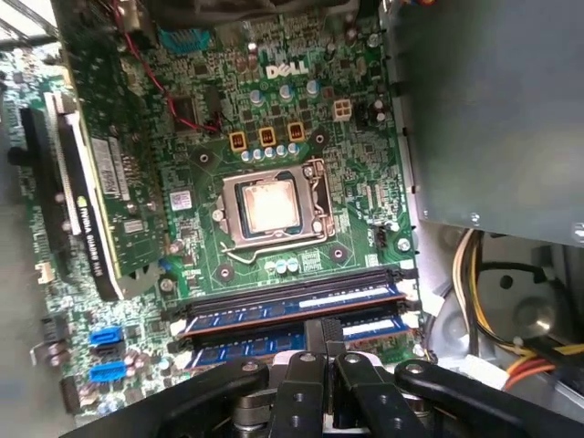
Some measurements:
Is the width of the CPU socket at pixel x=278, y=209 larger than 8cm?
No.
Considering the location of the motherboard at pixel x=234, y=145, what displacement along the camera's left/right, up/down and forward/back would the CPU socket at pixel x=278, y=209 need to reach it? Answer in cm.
Left: 2.8cm, up: 4.0cm, back: 0.1cm.
